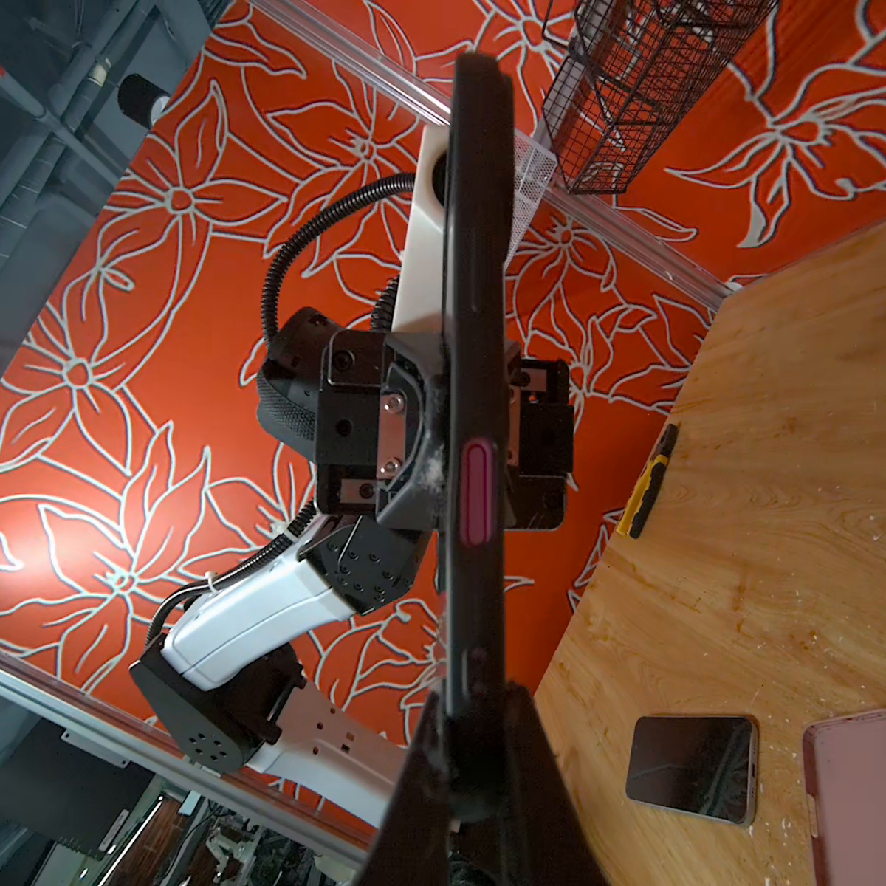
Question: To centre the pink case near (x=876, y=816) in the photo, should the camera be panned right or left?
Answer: Right

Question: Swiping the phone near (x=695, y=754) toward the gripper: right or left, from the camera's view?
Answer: Left

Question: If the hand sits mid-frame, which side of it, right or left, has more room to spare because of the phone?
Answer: Left

